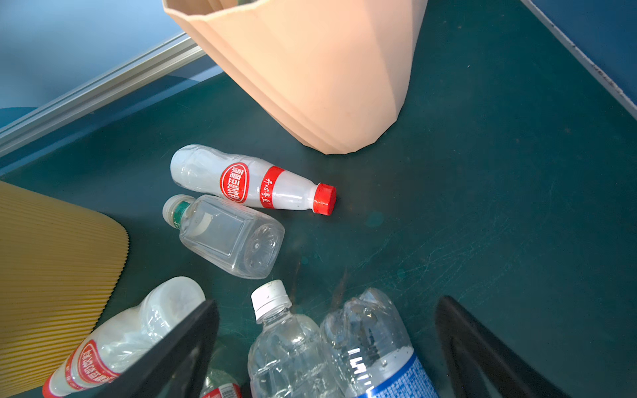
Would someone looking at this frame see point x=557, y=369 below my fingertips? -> Yes
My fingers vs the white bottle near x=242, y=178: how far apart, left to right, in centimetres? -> Left by 8.2 cm
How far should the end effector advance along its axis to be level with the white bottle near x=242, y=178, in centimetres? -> 15.8 cm
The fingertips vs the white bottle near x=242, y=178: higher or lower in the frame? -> Lower
